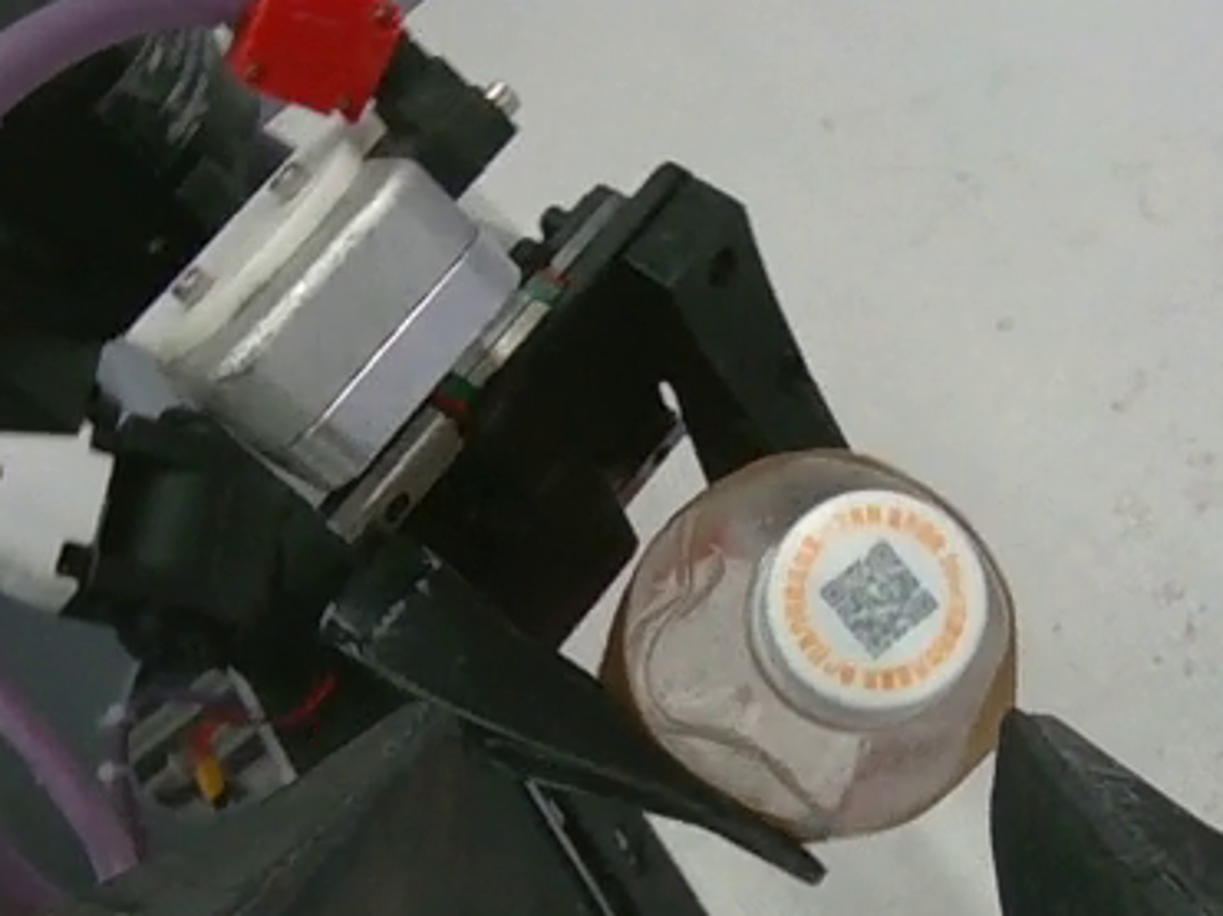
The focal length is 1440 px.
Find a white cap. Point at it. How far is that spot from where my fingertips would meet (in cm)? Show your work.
Where the fingertips would meet: at (721, 730), depth ≈ 14.9 cm
White cap: at (871, 614), depth ≈ 18.2 cm
Forward = object depth - fingertip depth = 18.2 - 14.9 = 3.3 cm
Right of the fingertips ≈ 1.8 cm
Down from the fingertips ≈ -1.1 cm
Total distance = √(forward² + right² + down²) = √(3.3² + 1.8² + (-1.1)²) = 3.9 cm
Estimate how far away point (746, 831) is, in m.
0.292
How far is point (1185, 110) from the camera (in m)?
0.611
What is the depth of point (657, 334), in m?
0.268
